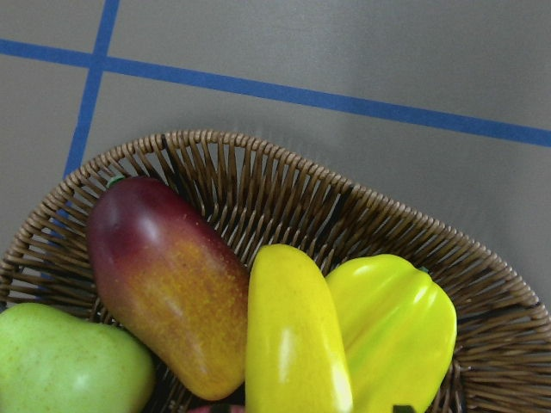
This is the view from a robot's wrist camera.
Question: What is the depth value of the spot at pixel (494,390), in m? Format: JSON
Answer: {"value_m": 0.211}

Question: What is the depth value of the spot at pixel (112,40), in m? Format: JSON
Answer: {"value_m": 0.265}

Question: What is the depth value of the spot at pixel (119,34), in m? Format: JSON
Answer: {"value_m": 0.265}

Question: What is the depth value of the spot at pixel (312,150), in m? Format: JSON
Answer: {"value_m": 0.252}

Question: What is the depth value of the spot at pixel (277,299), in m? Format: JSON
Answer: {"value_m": 0.159}

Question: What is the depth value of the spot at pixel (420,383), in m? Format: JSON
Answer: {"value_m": 0.175}

